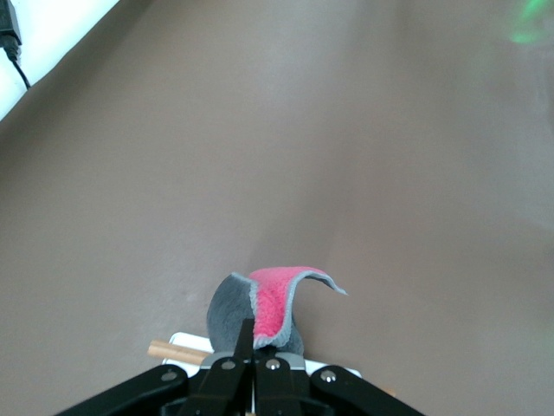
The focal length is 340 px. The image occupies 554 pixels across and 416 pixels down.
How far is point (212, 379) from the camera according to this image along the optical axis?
108 mm

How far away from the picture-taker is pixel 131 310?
41.0 cm

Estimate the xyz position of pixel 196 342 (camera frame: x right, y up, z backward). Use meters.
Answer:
(-0.100, -0.156, -0.398)

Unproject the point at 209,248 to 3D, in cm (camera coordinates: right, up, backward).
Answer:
(-9.6, -5.0, -46.1)

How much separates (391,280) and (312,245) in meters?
0.12

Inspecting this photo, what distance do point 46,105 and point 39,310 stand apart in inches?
12.81

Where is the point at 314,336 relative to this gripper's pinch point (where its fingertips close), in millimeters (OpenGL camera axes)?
(55, -98, -265)

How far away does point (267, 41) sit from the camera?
67.8 centimetres

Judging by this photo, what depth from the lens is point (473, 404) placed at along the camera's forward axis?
0.42 m

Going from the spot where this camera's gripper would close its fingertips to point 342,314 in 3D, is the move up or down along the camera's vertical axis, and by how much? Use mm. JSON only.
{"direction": "down", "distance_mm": 75}

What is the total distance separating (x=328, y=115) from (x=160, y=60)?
12.70 inches

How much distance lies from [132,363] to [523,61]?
1.00 meters

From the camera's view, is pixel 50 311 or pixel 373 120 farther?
pixel 373 120

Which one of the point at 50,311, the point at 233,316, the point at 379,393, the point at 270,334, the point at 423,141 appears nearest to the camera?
the point at 379,393

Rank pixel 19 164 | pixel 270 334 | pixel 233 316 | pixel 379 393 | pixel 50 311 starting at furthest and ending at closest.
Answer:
pixel 19 164, pixel 50 311, pixel 233 316, pixel 270 334, pixel 379 393

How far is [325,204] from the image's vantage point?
52.3 centimetres

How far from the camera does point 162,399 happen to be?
0.10 metres

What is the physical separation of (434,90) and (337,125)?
252 millimetres

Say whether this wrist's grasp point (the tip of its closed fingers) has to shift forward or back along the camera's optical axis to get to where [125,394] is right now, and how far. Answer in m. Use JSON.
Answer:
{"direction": "back", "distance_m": 0.065}

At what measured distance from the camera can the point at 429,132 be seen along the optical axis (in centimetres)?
63.1

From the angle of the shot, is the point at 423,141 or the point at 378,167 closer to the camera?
the point at 378,167

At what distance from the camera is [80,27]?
60.9 cm

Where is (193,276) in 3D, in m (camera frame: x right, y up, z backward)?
(-0.113, -0.085, -0.440)

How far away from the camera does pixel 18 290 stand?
0.40 meters

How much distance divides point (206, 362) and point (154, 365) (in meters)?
0.31

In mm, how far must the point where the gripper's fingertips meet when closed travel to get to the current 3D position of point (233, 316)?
37

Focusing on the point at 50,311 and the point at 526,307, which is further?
the point at 526,307
